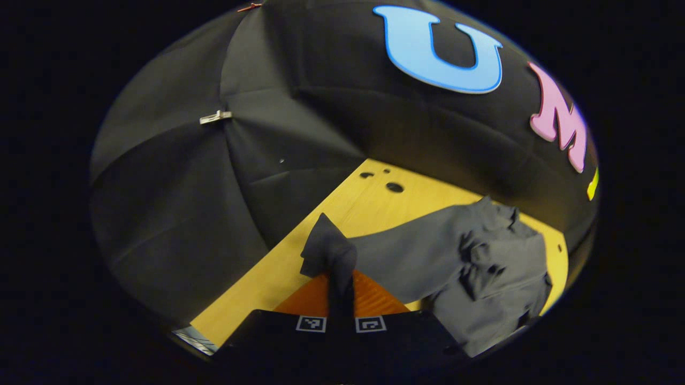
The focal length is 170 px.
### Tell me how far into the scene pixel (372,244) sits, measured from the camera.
approx. 305 millimetres

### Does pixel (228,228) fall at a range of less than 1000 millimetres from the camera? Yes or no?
yes

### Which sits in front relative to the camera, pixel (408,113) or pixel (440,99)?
pixel (440,99)

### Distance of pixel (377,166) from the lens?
approx. 590 millimetres

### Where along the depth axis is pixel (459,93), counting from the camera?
approx. 260 millimetres

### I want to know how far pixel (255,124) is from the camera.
approx. 441 millimetres

